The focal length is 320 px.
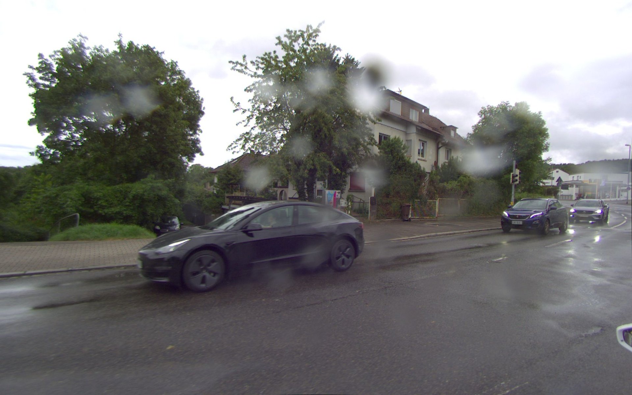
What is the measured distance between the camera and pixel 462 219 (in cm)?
1835

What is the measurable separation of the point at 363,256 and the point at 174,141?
17.8m

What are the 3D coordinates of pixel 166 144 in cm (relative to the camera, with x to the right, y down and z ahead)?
(-968, -343, 2065)

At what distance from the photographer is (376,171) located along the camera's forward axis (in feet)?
61.1

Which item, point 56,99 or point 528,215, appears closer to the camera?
point 528,215

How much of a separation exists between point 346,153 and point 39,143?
57.9ft

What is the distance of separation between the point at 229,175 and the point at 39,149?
59.1 feet

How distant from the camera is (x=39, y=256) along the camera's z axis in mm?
7217

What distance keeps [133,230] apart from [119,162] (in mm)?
10998

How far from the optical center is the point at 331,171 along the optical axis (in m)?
19.6

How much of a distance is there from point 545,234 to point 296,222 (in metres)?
12.0

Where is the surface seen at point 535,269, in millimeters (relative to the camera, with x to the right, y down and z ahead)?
(4686, 1446, 7012)

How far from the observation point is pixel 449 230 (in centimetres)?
1434

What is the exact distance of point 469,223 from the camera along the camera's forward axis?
16.8 meters

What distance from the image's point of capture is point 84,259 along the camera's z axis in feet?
23.7

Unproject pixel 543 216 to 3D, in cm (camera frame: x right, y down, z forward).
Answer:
(1022, 72, 1474)

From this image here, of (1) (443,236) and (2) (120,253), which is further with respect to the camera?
(1) (443,236)

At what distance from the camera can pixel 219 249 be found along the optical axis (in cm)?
538

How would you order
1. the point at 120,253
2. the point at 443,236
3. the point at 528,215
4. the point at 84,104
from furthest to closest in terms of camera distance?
the point at 84,104 > the point at 528,215 > the point at 443,236 > the point at 120,253

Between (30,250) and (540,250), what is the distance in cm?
1346

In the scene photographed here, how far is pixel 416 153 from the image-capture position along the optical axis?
2720 cm

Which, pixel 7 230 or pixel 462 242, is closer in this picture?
pixel 462 242

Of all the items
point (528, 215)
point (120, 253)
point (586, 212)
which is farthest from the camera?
point (586, 212)
